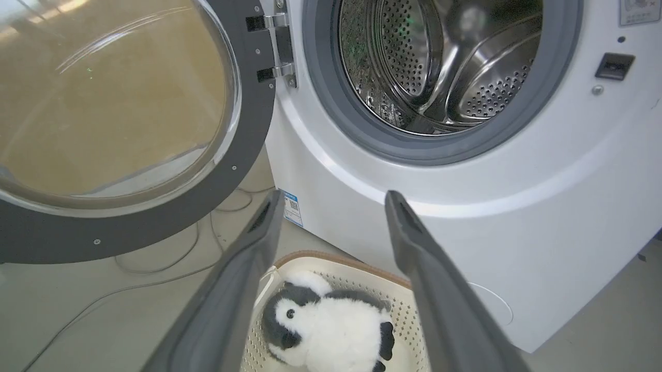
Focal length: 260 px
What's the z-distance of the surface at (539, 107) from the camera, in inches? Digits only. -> 10.2
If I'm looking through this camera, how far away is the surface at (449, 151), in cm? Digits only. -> 34.4
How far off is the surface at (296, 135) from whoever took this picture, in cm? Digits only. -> 50.0
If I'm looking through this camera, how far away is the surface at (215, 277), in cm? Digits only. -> 7.0
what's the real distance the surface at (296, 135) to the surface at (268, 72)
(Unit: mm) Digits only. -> 125
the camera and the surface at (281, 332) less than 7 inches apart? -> No.
